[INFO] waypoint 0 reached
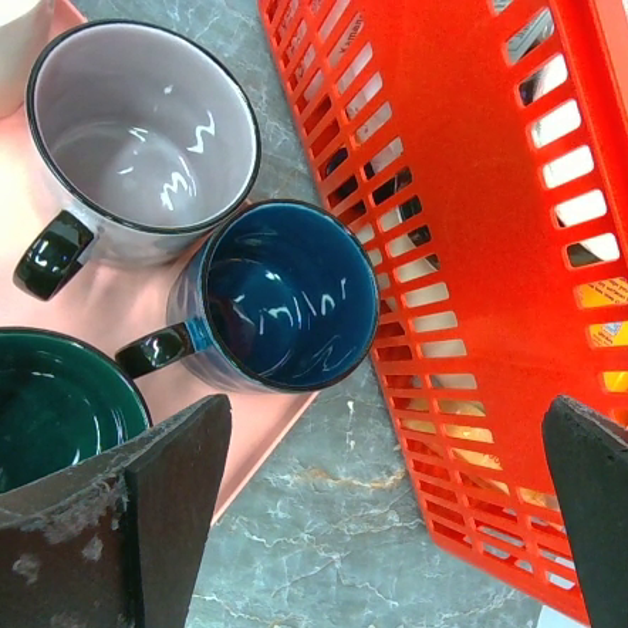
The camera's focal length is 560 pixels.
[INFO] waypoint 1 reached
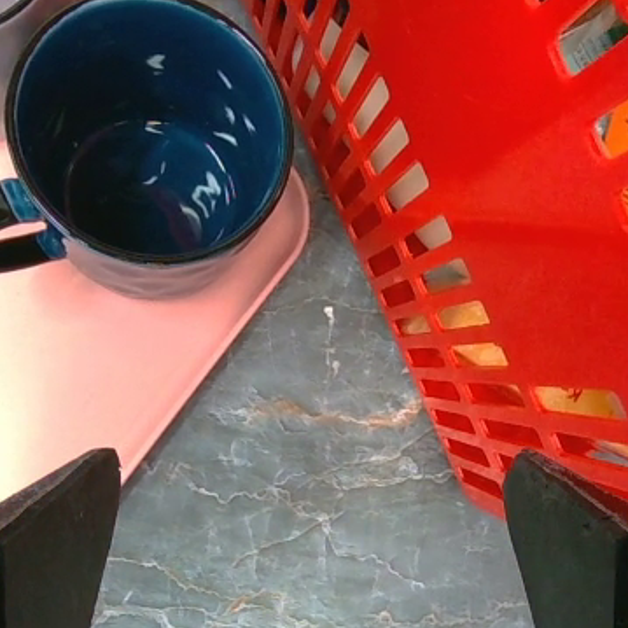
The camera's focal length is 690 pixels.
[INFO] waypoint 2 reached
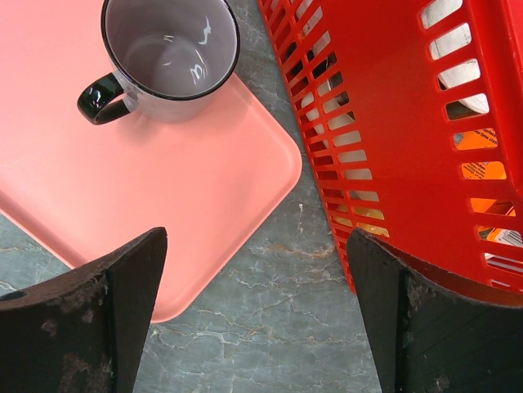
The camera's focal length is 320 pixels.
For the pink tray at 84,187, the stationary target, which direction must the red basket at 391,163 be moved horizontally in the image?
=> left
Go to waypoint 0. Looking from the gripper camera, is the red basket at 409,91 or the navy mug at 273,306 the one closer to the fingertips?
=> the red basket
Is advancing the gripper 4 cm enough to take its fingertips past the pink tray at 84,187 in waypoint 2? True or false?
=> false
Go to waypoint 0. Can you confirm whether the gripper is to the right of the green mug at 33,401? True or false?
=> true
